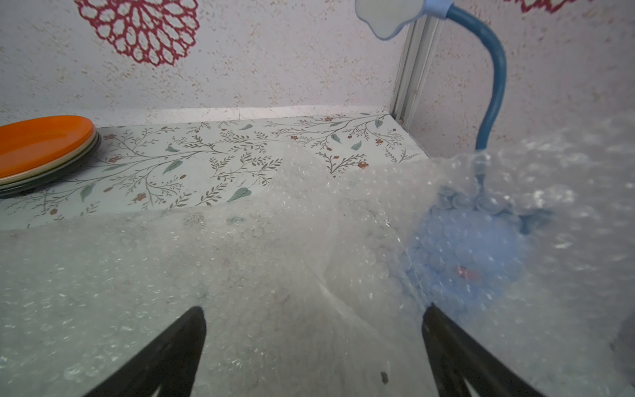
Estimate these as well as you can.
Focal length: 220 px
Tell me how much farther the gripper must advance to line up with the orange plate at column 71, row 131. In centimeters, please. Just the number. 25.2
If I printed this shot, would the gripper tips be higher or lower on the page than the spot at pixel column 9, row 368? higher
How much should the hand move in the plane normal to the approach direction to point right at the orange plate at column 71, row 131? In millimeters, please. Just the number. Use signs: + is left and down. 347, -24
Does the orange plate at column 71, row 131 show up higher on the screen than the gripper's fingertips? yes
